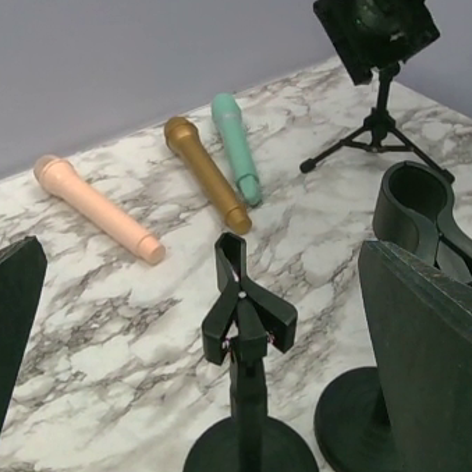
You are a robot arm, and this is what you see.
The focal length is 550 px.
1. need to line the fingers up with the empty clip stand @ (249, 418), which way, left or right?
Should be right.
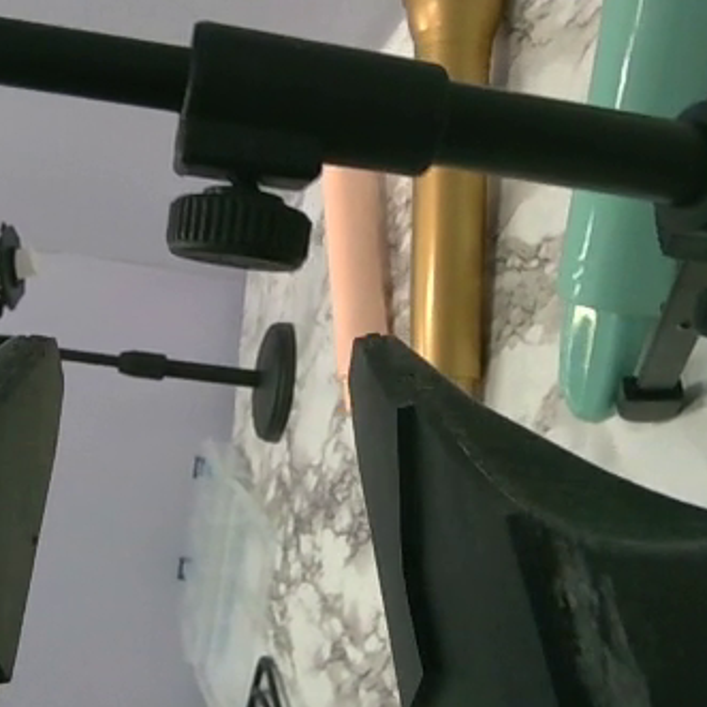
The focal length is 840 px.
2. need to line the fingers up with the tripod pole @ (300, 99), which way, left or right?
Should be right.
